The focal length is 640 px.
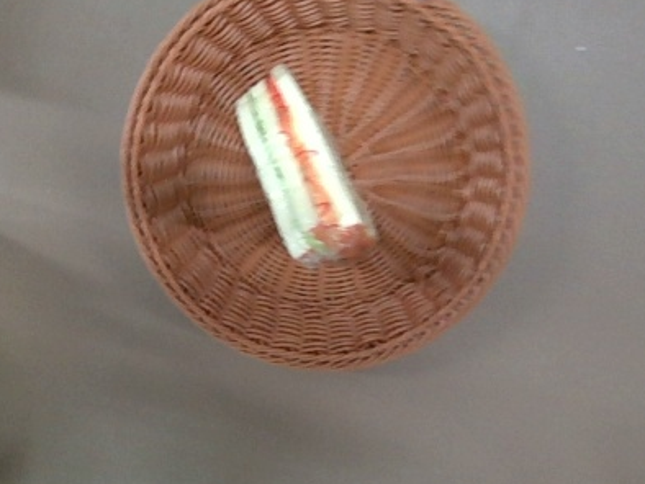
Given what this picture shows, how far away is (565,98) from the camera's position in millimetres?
494

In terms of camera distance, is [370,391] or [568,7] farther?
[370,391]

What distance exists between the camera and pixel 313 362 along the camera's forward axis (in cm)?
49.6

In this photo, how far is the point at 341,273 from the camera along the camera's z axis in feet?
1.708

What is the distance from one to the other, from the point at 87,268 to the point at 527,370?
1.287 ft

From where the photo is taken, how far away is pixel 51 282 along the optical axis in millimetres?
549

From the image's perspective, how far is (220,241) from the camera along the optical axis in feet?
1.708

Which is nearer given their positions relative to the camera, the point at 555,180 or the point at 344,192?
the point at 344,192

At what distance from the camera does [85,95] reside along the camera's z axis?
0.510 meters

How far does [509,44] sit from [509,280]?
0.600 ft

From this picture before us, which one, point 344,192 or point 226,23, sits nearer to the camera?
point 344,192

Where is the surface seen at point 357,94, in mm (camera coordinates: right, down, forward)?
(26, -108, 485)

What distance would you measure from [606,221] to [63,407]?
50.5cm

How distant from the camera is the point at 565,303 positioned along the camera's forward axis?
53.2 centimetres

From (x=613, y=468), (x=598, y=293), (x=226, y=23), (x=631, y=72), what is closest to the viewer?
(x=226, y=23)

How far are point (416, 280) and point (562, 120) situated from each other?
16.4 centimetres

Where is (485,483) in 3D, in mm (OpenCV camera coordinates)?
(152, 226, 576)

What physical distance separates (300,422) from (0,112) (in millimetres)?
365

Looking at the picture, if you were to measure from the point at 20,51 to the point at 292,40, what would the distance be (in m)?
0.214

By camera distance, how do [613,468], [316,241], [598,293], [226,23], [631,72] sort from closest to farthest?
[316,241] < [226,23] < [631,72] < [598,293] < [613,468]

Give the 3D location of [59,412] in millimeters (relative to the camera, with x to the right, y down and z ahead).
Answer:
(-249, 162, 581)

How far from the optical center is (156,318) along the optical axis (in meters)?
0.553

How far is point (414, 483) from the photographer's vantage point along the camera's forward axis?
0.580m
